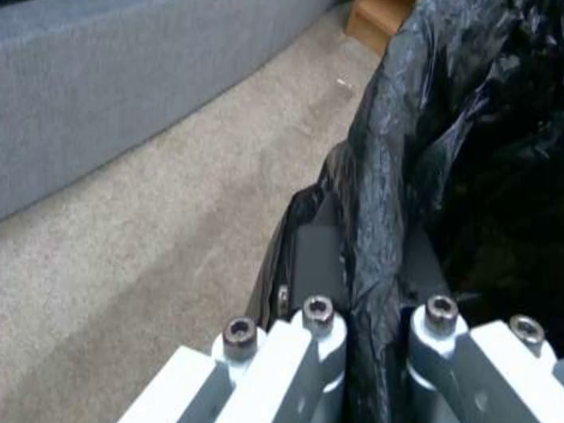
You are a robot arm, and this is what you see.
Looking through the camera, the surface at (42, 248) is about 48.8cm away.
The distance of the surface at (178, 217) from the surface at (111, 292) is about 12.0cm.
Measured from the camera, the surface at (94, 244) is 50.8cm away.
Looking through the camera, the surface at (90, 211) is about 53.2cm away.
The surface at (111, 292) lies at roughly 48.0cm from the camera.
From the viewpoint of this photo, the surface at (152, 219) is 55.1cm away.
The surface at (178, 217) appears at a camera distance of 56.4cm.
